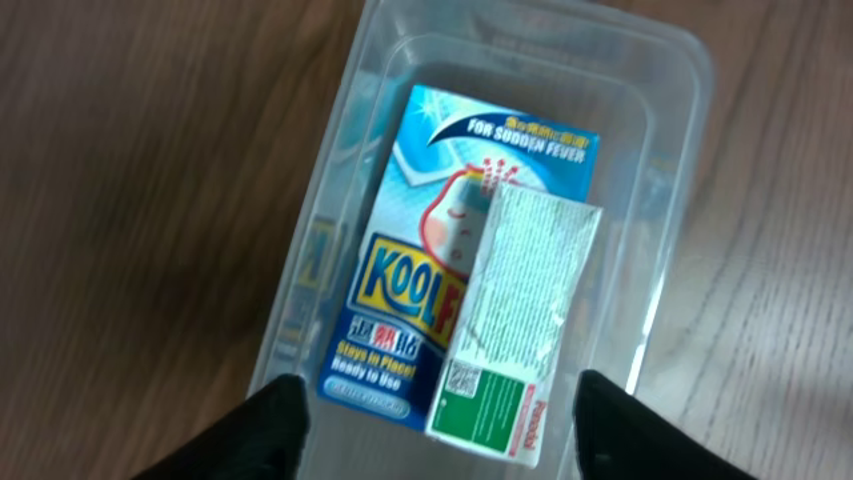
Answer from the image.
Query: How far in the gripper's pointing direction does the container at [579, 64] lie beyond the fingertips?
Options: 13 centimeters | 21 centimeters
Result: 21 centimeters
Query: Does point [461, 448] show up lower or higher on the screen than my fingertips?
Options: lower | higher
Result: lower
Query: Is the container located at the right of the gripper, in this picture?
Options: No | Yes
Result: Yes
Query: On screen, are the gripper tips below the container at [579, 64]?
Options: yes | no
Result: yes
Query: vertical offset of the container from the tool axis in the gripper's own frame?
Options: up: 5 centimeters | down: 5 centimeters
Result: up: 5 centimeters
